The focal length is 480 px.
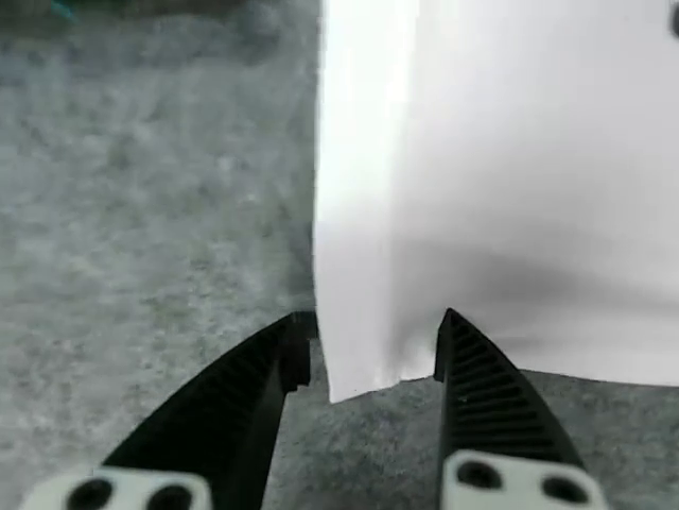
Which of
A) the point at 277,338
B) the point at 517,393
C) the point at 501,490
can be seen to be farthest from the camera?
the point at 277,338

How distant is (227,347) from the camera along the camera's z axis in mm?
127

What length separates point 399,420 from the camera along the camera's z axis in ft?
0.447

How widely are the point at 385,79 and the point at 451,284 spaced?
0.050 metres

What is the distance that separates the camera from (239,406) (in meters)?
0.094

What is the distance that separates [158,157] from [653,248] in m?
0.113

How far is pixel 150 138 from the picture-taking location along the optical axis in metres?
0.104

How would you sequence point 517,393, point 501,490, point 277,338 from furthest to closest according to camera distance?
point 277,338, point 517,393, point 501,490

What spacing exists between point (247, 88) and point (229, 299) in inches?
2.00

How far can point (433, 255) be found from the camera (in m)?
0.113

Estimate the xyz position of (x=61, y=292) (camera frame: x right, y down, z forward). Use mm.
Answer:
(-66, 11, 121)

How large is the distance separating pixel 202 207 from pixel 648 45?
0.317 ft

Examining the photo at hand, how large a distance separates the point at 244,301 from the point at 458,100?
0.068 m

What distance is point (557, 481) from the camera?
2.81 inches

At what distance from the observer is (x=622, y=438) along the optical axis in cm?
13.8

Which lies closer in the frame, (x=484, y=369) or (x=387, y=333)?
(x=484, y=369)

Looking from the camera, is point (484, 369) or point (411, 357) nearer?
point (484, 369)

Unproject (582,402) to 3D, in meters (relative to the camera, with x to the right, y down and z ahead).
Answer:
(0.070, 0.042, 0.133)

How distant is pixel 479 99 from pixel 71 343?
0.380ft

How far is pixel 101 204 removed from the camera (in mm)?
110

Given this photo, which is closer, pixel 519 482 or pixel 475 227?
pixel 519 482

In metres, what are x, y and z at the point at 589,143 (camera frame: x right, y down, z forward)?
(0.055, -0.022, 0.101)

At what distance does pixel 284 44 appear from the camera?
9.5cm
